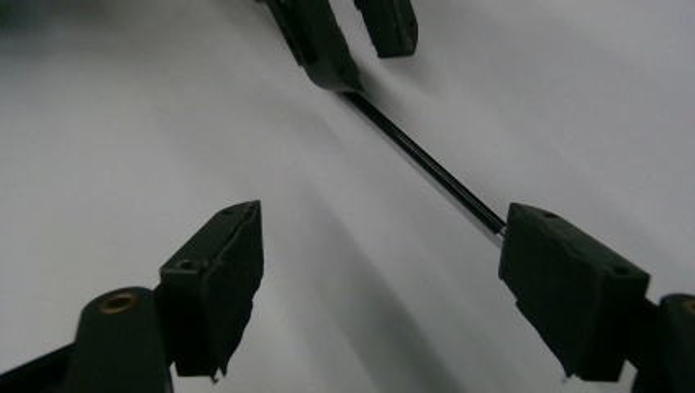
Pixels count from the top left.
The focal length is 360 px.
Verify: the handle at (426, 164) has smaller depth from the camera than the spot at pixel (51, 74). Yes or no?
Yes.

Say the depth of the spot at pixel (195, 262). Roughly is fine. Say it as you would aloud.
Sixty-eight millimetres.

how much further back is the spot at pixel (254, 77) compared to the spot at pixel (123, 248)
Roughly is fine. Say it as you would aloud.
Twenty-eight millimetres.

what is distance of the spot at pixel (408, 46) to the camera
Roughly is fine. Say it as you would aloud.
One hundred forty-nine millimetres.

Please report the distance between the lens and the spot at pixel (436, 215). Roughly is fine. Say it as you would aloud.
One hundred forty-six millimetres.

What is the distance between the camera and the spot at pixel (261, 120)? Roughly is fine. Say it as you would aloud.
One hundred seventy-five millimetres.

